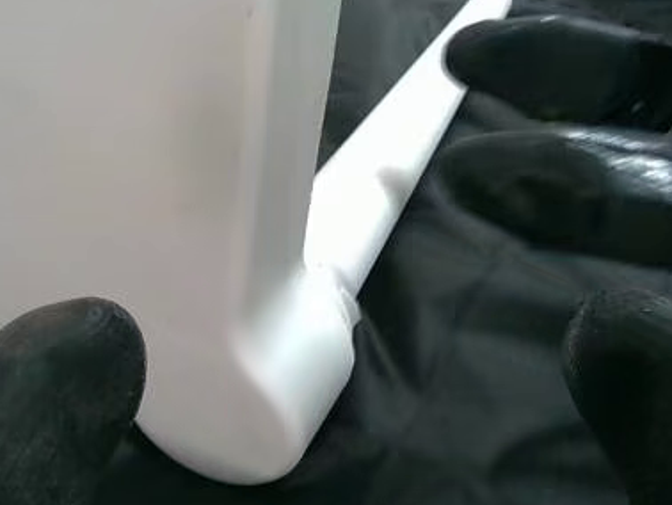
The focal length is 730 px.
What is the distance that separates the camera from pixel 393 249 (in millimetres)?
279

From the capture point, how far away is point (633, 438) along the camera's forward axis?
0.09 m

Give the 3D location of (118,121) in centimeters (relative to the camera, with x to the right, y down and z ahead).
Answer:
(-4.1, -2.5, 13.6)

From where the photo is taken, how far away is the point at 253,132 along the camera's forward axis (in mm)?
128

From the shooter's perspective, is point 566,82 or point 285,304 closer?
point 285,304

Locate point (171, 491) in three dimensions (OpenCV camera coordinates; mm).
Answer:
(-43, 63, 186)

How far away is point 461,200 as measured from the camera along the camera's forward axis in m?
0.18

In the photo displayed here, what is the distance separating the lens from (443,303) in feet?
0.86

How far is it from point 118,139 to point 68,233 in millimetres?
28

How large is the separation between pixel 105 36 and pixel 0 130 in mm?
35

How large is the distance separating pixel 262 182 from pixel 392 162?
0.434ft

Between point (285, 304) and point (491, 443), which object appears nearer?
point (285, 304)

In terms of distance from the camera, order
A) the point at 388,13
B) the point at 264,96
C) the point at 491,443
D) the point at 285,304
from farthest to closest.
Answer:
the point at 388,13
the point at 491,443
the point at 285,304
the point at 264,96

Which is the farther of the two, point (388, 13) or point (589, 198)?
point (388, 13)

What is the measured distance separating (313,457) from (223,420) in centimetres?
4.1

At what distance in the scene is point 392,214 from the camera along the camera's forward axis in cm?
25.1

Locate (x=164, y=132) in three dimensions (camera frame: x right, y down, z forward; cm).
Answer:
(-3.2, -2.2, 13.4)

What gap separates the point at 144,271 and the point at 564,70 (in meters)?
0.15

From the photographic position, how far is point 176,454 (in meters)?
0.18

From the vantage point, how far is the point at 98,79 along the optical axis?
0.13 metres

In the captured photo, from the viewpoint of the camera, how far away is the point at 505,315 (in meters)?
0.26

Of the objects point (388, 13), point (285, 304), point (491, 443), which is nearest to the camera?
point (285, 304)

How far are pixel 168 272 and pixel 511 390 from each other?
0.13 meters
